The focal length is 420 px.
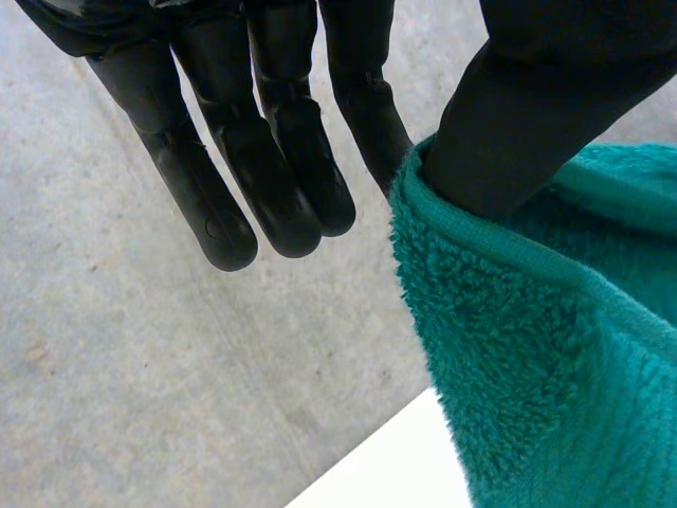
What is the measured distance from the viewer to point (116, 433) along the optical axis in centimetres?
61.3

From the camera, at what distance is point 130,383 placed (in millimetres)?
632

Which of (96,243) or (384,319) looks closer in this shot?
(96,243)

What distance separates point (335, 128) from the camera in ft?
2.831

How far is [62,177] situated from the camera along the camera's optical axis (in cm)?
64.4

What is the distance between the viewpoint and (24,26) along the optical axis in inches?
26.00

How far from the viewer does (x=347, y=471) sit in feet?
2.236

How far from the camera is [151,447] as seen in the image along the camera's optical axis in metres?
0.628

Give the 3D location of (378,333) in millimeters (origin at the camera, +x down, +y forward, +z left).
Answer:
(149, 813, -76)

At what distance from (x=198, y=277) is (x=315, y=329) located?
227 mm

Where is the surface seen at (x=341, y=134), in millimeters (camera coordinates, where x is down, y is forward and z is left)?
(-256, 865, -3)

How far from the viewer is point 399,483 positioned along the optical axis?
57.5 centimetres

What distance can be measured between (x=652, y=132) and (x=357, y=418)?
1332 millimetres

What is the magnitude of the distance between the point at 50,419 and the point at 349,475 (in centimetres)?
45.2

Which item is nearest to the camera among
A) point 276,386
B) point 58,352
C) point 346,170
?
point 58,352

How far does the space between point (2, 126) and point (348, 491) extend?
76.2 cm

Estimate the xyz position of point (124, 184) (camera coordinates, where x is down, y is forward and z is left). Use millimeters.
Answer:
(-120, 679, 354)

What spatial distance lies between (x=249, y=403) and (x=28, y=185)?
48.3 centimetres

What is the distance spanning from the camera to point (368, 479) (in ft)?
2.046

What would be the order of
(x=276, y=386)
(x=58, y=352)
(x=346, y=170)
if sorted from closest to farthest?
(x=58, y=352) → (x=276, y=386) → (x=346, y=170)

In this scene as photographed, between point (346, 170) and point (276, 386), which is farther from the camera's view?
point (346, 170)

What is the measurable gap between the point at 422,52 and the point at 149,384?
3.043 ft

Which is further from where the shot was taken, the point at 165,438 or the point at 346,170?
the point at 346,170
